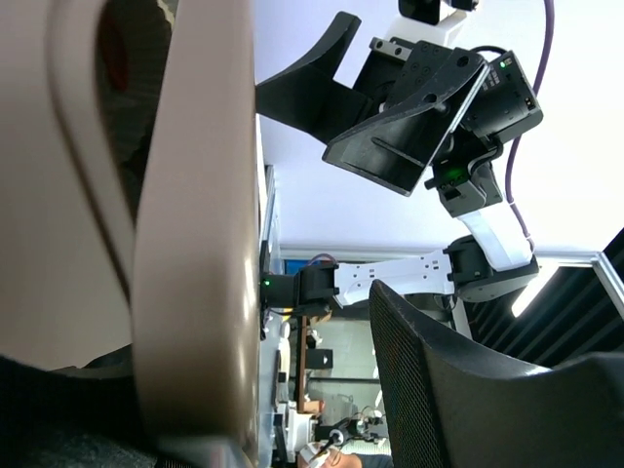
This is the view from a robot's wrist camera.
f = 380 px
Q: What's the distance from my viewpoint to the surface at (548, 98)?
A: It's about 728 millimeters away.
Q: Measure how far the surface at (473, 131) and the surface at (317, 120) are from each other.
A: It's about 141 millimeters.
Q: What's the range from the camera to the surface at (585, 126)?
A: I'd say 773 millimeters.
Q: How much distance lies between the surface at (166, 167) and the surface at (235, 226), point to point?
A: Around 16 millimeters, point to point.
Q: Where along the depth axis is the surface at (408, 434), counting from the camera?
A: It's about 88 millimeters away.
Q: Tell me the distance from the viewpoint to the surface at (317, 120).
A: Somewhere near 331 millimeters.
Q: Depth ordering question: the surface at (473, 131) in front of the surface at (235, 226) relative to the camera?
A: No
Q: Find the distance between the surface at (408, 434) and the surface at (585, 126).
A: About 911 millimeters.
